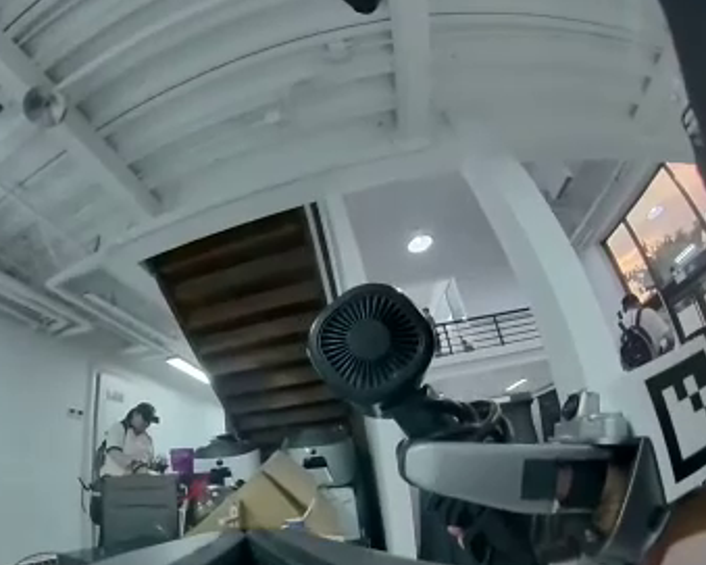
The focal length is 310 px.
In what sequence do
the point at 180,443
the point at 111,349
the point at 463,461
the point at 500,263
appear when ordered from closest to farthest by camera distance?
the point at 463,461 → the point at 111,349 → the point at 180,443 → the point at 500,263

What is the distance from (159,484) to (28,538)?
1.76 m

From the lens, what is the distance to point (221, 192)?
181.5cm

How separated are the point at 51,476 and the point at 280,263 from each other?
2729 mm

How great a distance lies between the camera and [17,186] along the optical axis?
1303mm

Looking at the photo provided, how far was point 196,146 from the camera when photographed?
171.2 centimetres

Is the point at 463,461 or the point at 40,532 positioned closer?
the point at 463,461

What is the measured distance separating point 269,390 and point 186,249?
1.61 m

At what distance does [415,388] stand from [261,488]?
1.11m

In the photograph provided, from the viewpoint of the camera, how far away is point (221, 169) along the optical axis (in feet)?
6.21

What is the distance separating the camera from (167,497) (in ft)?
3.46

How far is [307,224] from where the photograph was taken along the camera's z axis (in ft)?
7.26

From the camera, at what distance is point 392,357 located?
0.573 ft

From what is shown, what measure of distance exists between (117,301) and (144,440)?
1327 millimetres

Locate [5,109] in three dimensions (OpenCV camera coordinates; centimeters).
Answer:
(-163.5, -108.8, 97.0)

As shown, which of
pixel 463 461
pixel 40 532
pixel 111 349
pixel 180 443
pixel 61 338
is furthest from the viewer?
pixel 180 443

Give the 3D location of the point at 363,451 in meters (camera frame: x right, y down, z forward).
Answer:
(0.175, 1.564, 2.768)

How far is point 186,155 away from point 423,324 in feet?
6.59

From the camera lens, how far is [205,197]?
1819mm

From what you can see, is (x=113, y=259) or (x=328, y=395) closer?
(x=113, y=259)

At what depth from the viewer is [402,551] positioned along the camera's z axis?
1049mm

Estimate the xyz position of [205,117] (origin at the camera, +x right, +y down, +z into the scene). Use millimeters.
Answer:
(-736, -953, 1591)
